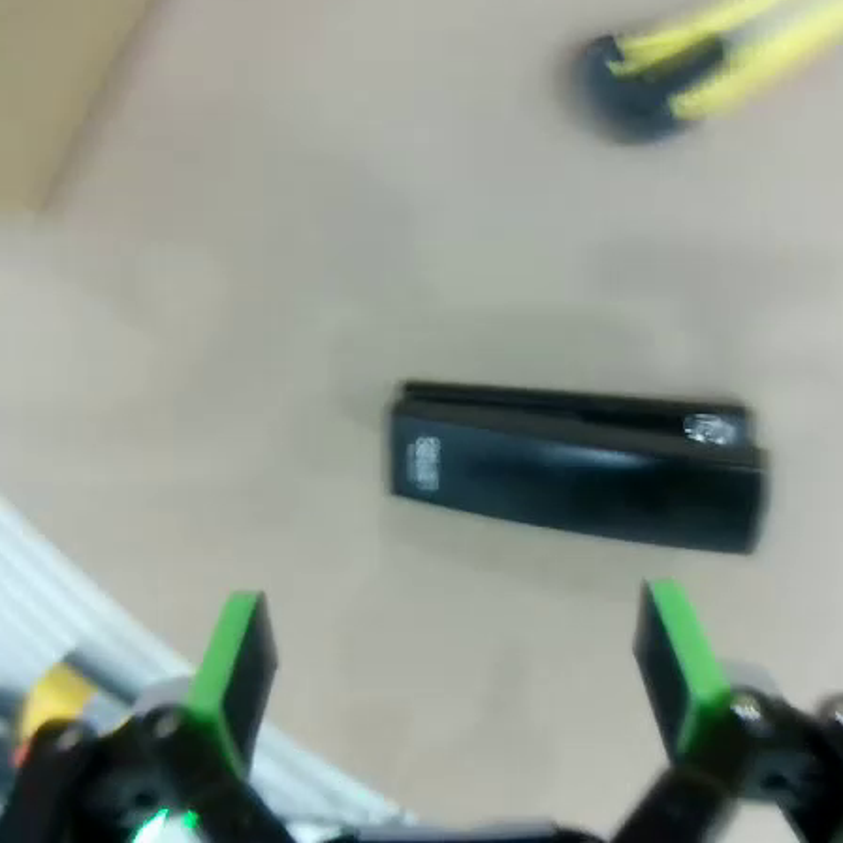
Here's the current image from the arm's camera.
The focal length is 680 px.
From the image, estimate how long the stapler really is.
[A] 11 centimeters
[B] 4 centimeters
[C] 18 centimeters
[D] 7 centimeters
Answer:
A
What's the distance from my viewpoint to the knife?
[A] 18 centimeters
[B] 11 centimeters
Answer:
A
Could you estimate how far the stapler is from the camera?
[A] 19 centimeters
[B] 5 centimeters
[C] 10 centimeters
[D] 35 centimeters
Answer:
A
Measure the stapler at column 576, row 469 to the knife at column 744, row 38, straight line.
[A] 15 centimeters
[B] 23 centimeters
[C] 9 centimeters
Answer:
A
